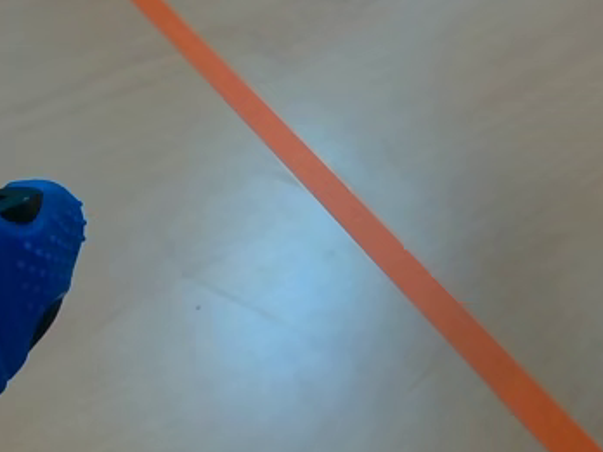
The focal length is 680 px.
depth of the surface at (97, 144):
15.7 inches
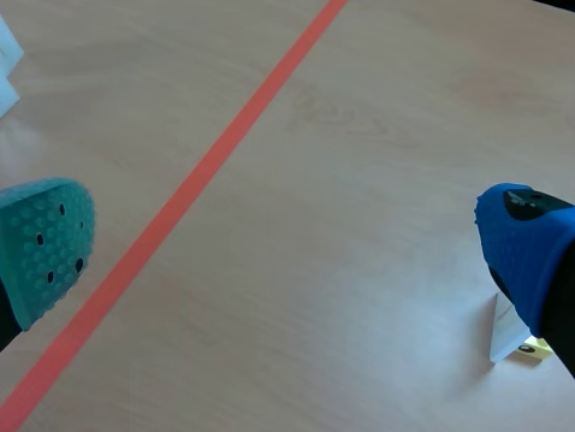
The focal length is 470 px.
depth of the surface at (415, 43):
20.4 inches
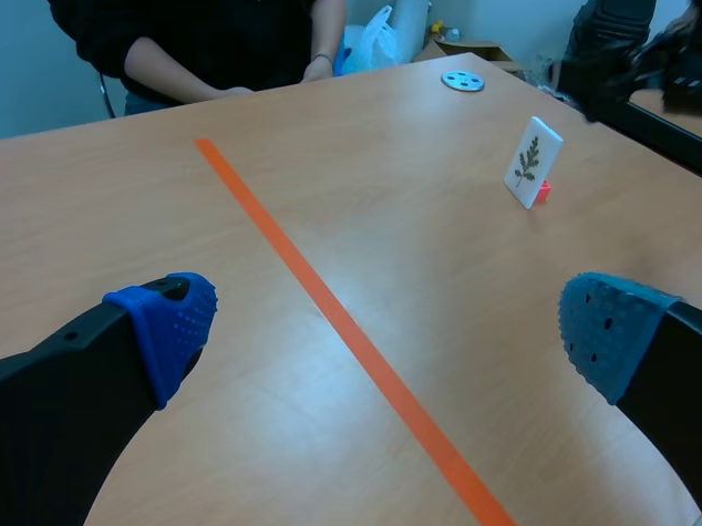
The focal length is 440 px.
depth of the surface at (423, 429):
12.5 inches
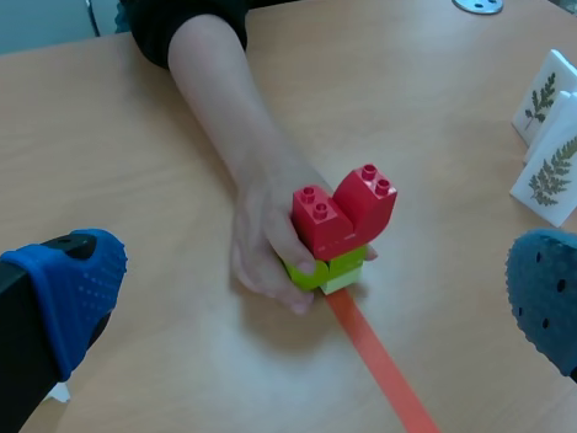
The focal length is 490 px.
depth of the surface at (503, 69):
23.5 inches
